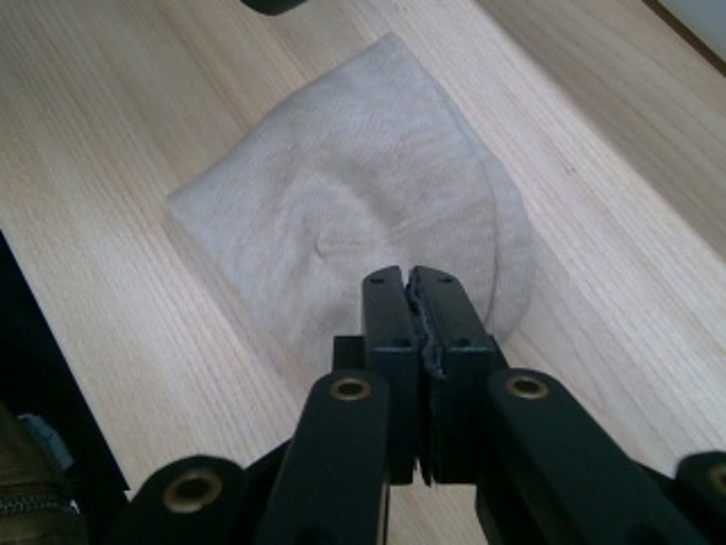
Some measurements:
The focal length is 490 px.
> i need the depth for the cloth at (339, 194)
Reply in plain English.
The camera is separated from the cloth at (339, 194) by 150 millimetres.
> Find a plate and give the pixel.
This photo doesn't show any plate.
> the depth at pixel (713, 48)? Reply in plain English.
Pixel (713, 48) has a depth from the camera of 154 millimetres.
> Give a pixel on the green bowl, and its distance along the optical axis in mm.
I can't answer that: there isn't a green bowl in the photo.
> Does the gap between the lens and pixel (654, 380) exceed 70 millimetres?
yep
